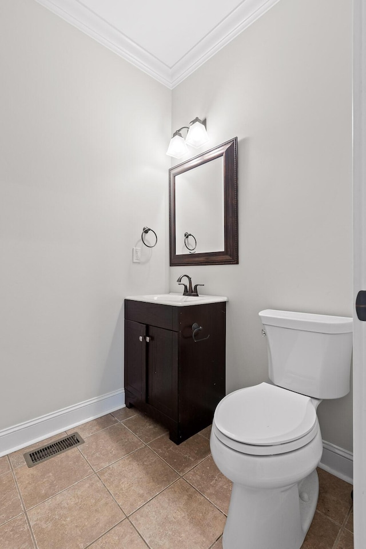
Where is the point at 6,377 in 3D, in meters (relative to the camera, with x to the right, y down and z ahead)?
(-0.96, 0.56, 1.50)

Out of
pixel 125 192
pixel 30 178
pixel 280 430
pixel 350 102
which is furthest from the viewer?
pixel 125 192

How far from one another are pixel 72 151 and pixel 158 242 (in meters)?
0.87

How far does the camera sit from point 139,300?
6.02ft

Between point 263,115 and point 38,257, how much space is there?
157 cm

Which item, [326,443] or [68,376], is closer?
[326,443]

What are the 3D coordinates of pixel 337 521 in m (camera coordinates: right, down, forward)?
(0.60, 0.96, 1.08)

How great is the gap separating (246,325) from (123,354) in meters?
0.92

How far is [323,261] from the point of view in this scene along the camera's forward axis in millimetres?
1378

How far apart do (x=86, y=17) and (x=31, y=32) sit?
1.31 ft

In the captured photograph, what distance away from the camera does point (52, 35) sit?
1.66m

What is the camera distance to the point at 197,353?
5.34 feet

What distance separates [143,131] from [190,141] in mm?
408

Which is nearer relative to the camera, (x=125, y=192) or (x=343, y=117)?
(x=343, y=117)

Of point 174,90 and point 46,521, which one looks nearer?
point 46,521

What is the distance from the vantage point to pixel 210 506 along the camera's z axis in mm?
1142

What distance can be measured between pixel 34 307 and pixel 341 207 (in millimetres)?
1714

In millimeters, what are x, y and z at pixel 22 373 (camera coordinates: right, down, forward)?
(-902, 558, 1556)

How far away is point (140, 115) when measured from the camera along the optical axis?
6.93ft

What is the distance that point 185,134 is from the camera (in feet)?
7.23

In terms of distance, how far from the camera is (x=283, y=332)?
1.35 metres

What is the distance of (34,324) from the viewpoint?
62.9 inches

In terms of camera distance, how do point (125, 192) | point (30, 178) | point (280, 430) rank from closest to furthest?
point (280, 430), point (30, 178), point (125, 192)
